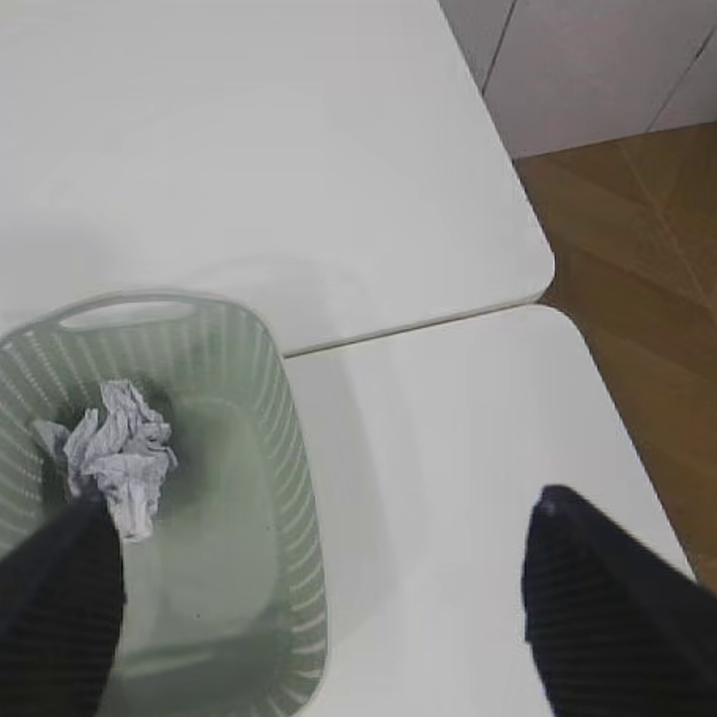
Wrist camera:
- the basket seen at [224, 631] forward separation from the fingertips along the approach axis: 21.6 cm.
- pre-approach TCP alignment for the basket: Left 4.8 cm, then down 23.5 cm.
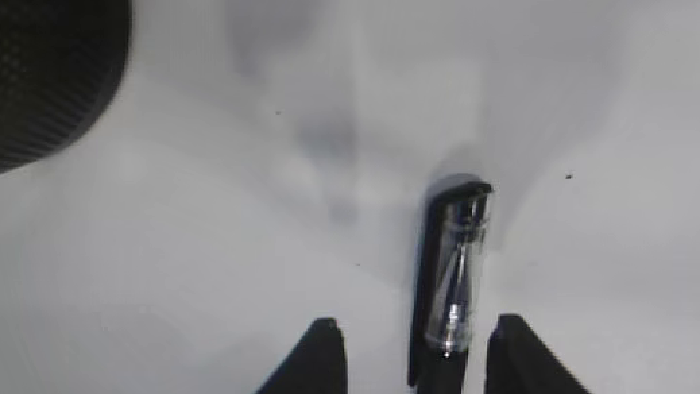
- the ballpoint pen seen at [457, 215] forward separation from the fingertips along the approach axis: 2.1 cm.
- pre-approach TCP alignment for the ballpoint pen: Right 1.0 cm, then up 1.4 cm.
